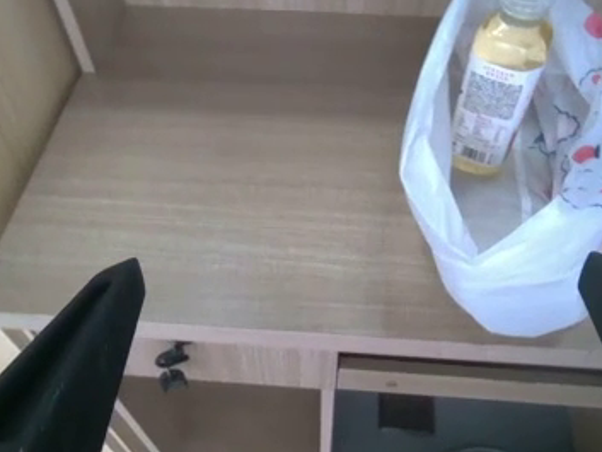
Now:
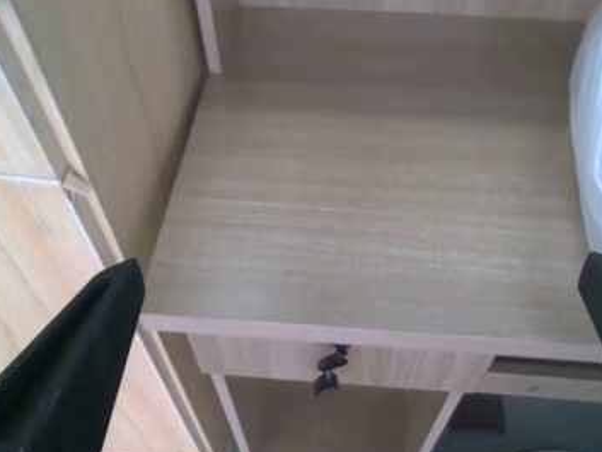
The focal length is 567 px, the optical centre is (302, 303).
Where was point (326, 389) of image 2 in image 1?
[172, 385]
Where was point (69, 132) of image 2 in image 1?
out of view
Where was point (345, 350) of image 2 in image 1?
[182, 346]
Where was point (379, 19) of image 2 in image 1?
[262, 18]
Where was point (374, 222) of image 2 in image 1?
[219, 219]
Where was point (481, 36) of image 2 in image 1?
[362, 34]
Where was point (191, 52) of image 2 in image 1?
[58, 51]
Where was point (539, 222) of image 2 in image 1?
[386, 218]
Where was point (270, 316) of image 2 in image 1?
hidden
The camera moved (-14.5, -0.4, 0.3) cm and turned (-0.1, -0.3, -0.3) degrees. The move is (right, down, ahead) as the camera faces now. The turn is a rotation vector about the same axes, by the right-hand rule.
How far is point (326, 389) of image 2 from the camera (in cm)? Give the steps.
Same point in image 1: (172, 385)
Lens distortion: small
Corrected for the turn = (172, 385) rotated by (0.1, 0.3, 0.3) degrees = (175, 383)
Shift in x = 175 - 326 = -151 px
Pixels from centre = 175 - 302 = -127 px
Depth = (focal length × move right - pixels from centre × move ahead) / shift = (567 × (-14.5) - (-127) × 0.3) / (-151) = (-8221.5 - (-38.1)) / (-151) = -8183.4 / (-151) = 54.2 cm
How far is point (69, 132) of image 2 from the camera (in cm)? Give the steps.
Same point in image 1: out of view, so can't triangulate
Depth ≈ 40.0 cm
